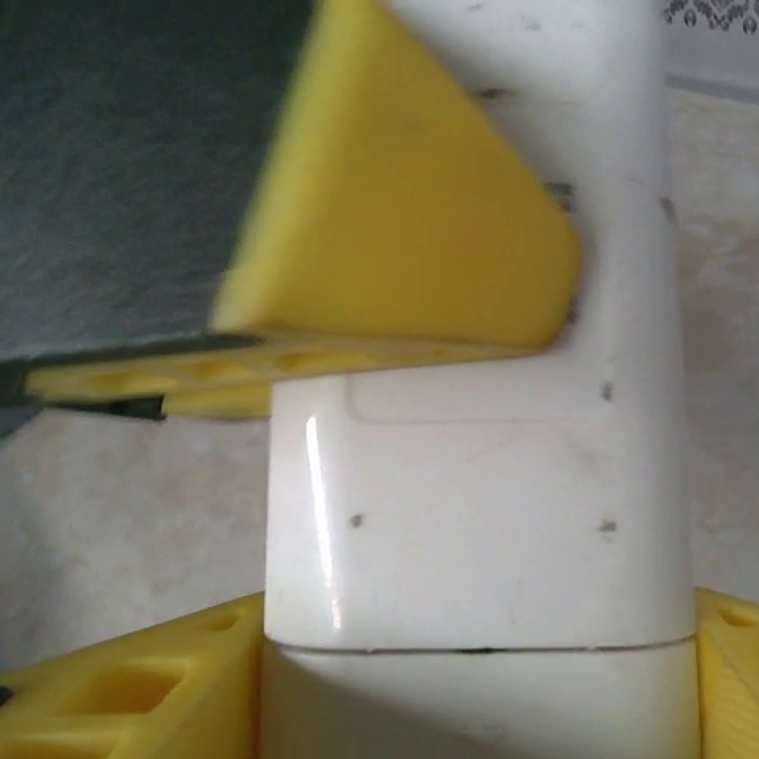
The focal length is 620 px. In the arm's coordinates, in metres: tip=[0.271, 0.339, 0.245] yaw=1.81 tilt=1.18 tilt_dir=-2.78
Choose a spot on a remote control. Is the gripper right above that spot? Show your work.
Remote control: at (473, 522)
Going straight down, the gripper lands at: (477, 621)
Offset right in the picture ≈ 0.008 m
Offset up in the picture ≈ 0.001 m
Picture right, in the arm's axes = (cos(yaw), sin(yaw)) = (cos(1.81), sin(1.81)) = (-0.237, 0.972)
Picture up, in the arm's axes = (-sin(yaw), cos(yaw)) = (-0.972, -0.237)
Move = offset right × picture right + offset up × picture up = 0.008 × (-0.237, 0.972) + 0.001 × (-0.972, -0.237) = (-0.003, 0.008) m
New position = tip + move = (0.271, 0.339) + (-0.003, 0.008) = (0.268, 0.347) m
Distance to move = √((-0.003)² + 0.008²) = 0.009 m
Lined up (within 0.02 m)? 0.009 < 0.02, so yes
